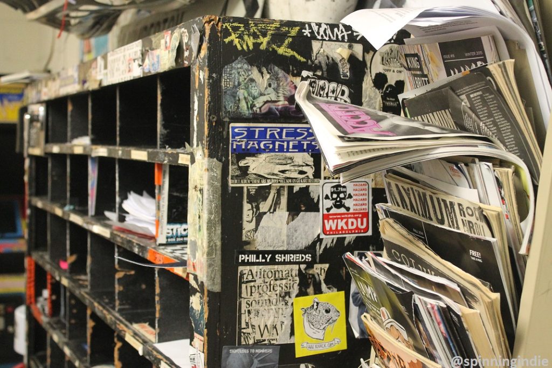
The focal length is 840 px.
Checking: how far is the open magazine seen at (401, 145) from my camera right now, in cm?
Around 112.9 centimetres.
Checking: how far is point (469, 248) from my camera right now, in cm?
Around 114.4 centimetres.
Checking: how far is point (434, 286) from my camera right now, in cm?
Around 113.3 centimetres.
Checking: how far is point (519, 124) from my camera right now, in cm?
Around 117.9 centimetres.
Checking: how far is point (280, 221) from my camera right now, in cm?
Around 145.7 centimetres.
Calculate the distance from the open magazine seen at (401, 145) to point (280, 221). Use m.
Close to 0.383 metres.
